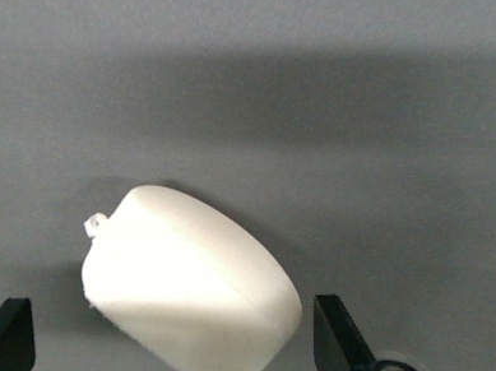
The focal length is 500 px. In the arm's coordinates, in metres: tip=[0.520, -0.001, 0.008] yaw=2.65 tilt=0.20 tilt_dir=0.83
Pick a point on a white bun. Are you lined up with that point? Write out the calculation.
White bun: at (191, 292)
Going straight down, the gripper lands at: (175, 330)
Error right in the image: about 0.008 m
Error up in the image: about 0.028 m
Image right, in the arm's axes = (cos(yaw), sin(yaw)) = (cos(2.65), sin(2.65)) = (-0.882, 0.472)
Image up, in the arm's axes = (-sin(yaw), cos(yaw)) = (-0.472, -0.882)
Move = error right * image right + error up * image up = 0.008 * (-0.882, 0.472) + 0.028 * (-0.472, -0.882) = (-0.020, -0.021) m
Target = tip + move = (0.520, -0.001) + (-0.020, -0.021) = (0.500, -0.022) m
Length of the move = sqrt((-0.020)^2 + (-0.021)^2) = 0.029 m
Lined up (within 0.02 m)? 0.029 >= 0.02, so no
